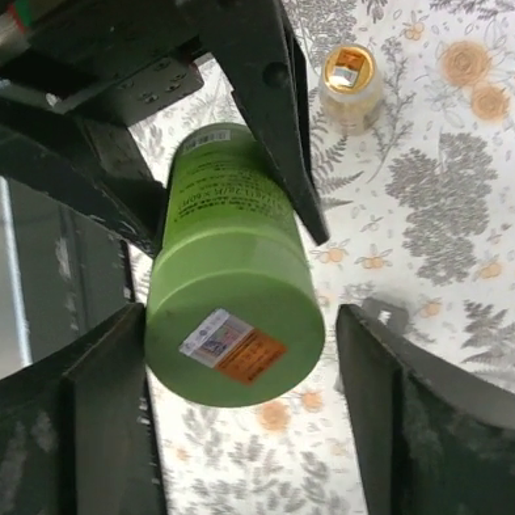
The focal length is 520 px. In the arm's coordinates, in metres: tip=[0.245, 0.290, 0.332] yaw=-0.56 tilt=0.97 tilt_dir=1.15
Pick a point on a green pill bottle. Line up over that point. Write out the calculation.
Green pill bottle: pixel (233, 328)
Where the gripper would land: (240, 318)
Error right in the picture ≈ 0.001 m
Error up in the picture ≈ -0.002 m
Picture right, in the arm's axes = (cos(yaw), sin(yaw)) = (cos(-0.56), sin(-0.56)) = (0.847, -0.531)
Picture up, in the arm's axes = (-sin(yaw), cos(yaw)) = (0.531, 0.847)
Move = error right * picture right + error up * picture up = 0.001 * (0.847, -0.531) + (-0.002) * (0.531, 0.847) = (0.000, -0.002) m
Goal = tip + move = (0.245, 0.290) + (0.000, -0.002) = (0.245, 0.288) m
Length of the move = sqrt(0.000^2 + (-0.002)^2) = 0.002 m
Lined up before moving (within 0.02 m)? 0.002 < 0.02, so yes
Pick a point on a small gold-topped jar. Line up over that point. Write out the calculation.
Small gold-topped jar: pixel (350, 79)
Where the gripper would land: (240, 318)
Error right in the picture ≈ 0.035 m
Error up in the picture ≈ 0.161 m
Picture right, in the arm's axes = (cos(yaw), sin(yaw)) = (cos(-0.56), sin(-0.56)) = (0.847, -0.531)
Picture up, in the arm's axes = (-sin(yaw), cos(yaw)) = (0.531, 0.847)
Move = error right * picture right + error up * picture up = 0.035 * (0.847, -0.531) + 0.161 * (0.531, 0.847) = (0.115, 0.118) m
Goal = tip + move = (0.245, 0.290) + (0.115, 0.118) = (0.360, 0.408) m
Length of the move = sqrt(0.115^2 + 0.118^2) = 0.165 m
Lined up before moving (within 0.02 m)? 0.165 >= 0.02, so no
